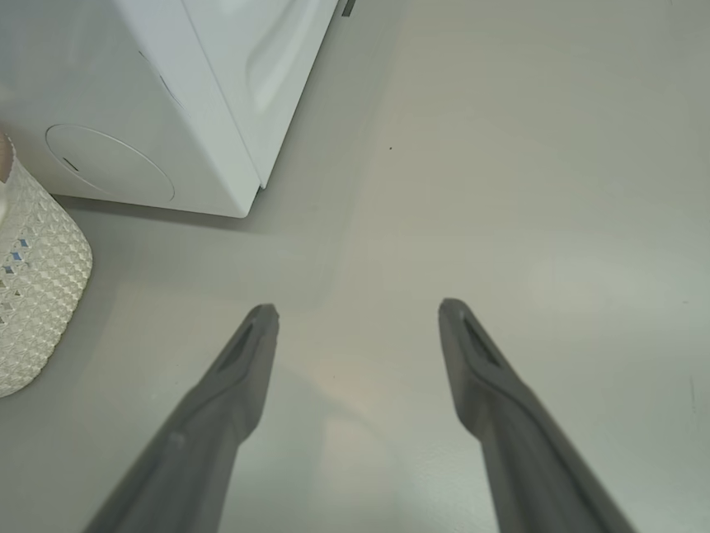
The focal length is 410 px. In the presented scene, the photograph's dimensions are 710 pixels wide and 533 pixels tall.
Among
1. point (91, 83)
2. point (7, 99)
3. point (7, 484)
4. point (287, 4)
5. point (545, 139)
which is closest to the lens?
point (91, 83)

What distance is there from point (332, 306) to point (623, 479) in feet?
0.855

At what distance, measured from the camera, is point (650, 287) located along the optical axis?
0.355m

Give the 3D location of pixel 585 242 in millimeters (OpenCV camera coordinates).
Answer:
(220, -22, 380)

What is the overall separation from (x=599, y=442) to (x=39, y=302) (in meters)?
0.472

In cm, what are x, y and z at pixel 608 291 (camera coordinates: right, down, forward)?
(22.7, 2.3, 35.6)

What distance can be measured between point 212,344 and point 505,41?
1.662ft

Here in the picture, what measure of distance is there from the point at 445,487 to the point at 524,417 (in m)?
0.265

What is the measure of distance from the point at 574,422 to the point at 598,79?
0.400 meters

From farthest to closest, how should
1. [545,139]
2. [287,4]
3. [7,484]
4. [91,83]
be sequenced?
[545,139] > [287,4] > [7,484] > [91,83]

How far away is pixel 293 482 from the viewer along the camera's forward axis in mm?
310

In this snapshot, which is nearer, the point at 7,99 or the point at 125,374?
the point at 7,99

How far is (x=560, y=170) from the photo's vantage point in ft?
1.374

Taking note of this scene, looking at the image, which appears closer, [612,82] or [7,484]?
[7,484]

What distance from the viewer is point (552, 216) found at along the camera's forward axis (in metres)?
0.395

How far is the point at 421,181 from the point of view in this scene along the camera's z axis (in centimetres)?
42.7

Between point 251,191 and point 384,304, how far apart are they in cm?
16.7

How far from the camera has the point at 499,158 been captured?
43.2 cm

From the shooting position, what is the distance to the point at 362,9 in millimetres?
567

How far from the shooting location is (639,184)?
0.403 m

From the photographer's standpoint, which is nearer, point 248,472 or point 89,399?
point 248,472

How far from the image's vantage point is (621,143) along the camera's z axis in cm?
42.7

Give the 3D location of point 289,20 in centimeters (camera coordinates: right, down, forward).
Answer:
(-6.6, -25.2, 40.8)
